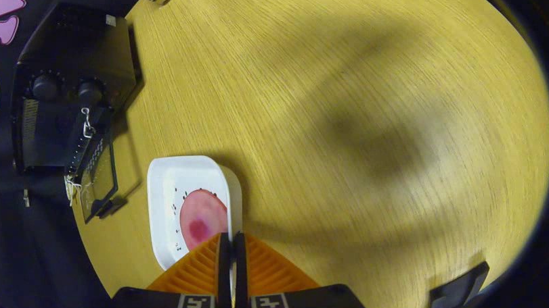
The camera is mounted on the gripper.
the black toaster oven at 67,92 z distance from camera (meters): 0.181
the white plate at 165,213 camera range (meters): 0.227
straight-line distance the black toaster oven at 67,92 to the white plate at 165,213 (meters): 0.227
